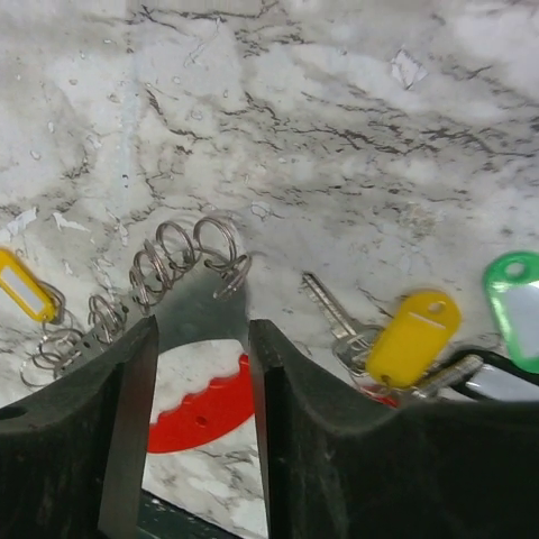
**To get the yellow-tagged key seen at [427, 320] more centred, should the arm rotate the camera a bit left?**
No.

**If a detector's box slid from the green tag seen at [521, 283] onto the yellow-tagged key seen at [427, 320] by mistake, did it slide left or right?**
Left.

